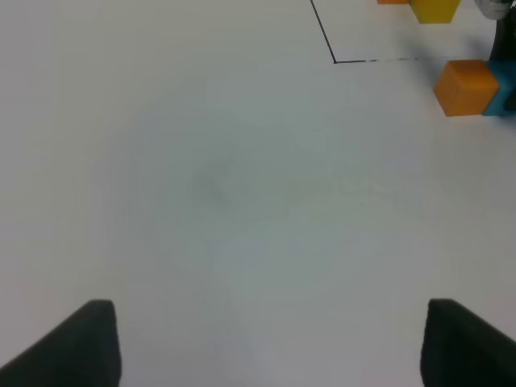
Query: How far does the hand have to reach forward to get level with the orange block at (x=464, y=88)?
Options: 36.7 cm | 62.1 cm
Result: 36.7 cm
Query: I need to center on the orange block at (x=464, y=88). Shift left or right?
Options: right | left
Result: right
